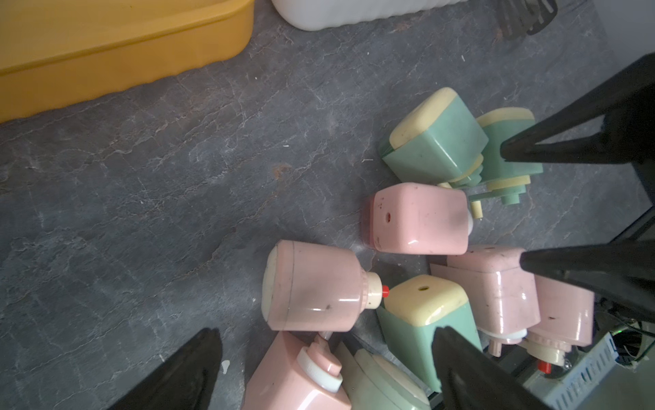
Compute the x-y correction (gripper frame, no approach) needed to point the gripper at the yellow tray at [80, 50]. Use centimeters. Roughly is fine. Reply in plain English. The alignment correction needed for the yellow tray at [80, 50] in the tool frame is 15cm left and 10cm up.
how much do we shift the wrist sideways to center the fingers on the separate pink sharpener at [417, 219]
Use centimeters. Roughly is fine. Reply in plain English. Measured left/right from the fingertips, the separate pink sharpener at [417, 219] sits 7cm right.
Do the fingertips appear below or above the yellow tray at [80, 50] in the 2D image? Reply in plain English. In the 2D image, the fingertips are below the yellow tray at [80, 50].
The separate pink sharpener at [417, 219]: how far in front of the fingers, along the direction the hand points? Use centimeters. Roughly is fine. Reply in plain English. The along-axis distance from the fingertips to the separate pink sharpener at [417, 219] works out to 9cm.
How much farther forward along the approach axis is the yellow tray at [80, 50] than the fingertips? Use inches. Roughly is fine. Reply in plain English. Only counting the approach direction, the yellow tray at [80, 50] is forward of the fingertip plane by 4in.
